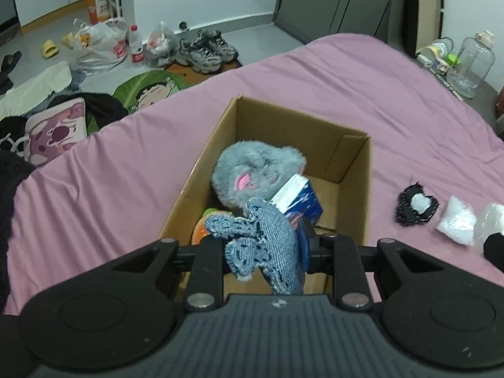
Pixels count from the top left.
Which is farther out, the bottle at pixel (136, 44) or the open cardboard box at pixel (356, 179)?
The bottle.
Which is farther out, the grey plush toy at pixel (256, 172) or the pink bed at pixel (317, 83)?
The pink bed.
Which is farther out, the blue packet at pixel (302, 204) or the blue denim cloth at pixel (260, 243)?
The blue packet.
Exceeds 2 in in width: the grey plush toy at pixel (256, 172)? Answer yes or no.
Yes.
